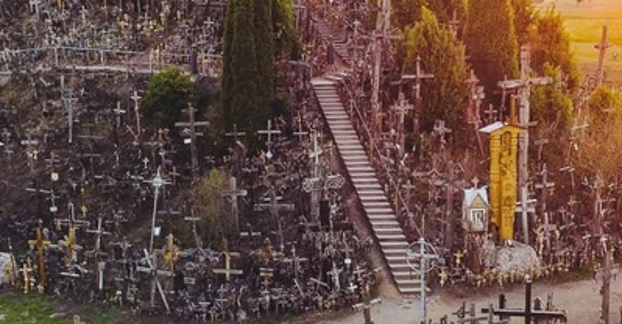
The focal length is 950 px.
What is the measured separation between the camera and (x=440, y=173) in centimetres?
2664

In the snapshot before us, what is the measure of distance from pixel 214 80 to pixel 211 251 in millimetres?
8527

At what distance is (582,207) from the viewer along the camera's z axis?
27677 mm

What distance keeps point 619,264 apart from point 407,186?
580cm

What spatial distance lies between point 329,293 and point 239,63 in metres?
7.86

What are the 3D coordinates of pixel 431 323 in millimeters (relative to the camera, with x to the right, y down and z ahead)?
(2392, 3240, 19524)

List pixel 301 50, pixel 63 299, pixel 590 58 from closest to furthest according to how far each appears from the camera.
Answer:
pixel 63 299 < pixel 301 50 < pixel 590 58

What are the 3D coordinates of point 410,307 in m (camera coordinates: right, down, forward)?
(2.26, 3.34, 22.20)

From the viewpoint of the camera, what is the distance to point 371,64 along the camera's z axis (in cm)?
3068

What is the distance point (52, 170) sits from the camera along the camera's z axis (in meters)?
26.5

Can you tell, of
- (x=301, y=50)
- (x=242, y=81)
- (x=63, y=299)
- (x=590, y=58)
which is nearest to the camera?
(x=63, y=299)

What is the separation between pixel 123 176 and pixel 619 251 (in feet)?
44.6

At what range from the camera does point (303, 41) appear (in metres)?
34.2

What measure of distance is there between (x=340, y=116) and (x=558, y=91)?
7.69 m

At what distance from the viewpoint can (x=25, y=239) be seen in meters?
25.1

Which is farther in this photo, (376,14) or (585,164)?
(376,14)

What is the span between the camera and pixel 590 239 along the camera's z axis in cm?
2554

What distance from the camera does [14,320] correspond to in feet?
69.4

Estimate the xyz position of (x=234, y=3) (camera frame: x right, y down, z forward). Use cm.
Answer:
(-218, -450, 2688)

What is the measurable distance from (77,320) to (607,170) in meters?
18.5

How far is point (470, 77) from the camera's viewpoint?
1194 inches

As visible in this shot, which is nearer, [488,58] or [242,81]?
[242,81]

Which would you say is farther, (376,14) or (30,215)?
(376,14)
